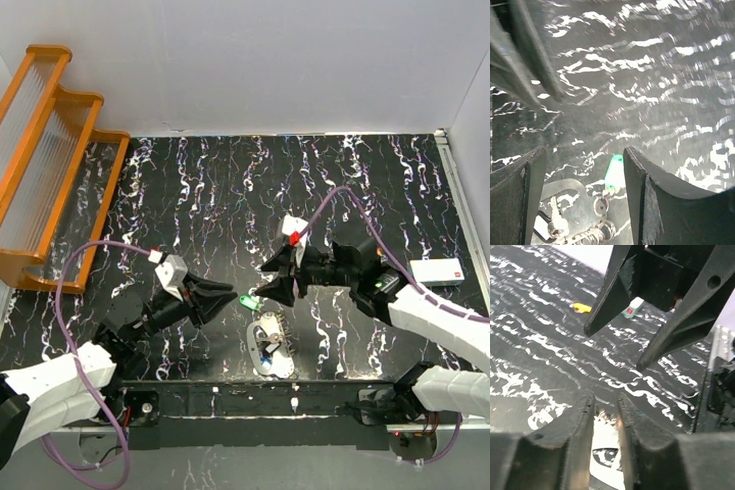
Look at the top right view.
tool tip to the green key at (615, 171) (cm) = 16.7
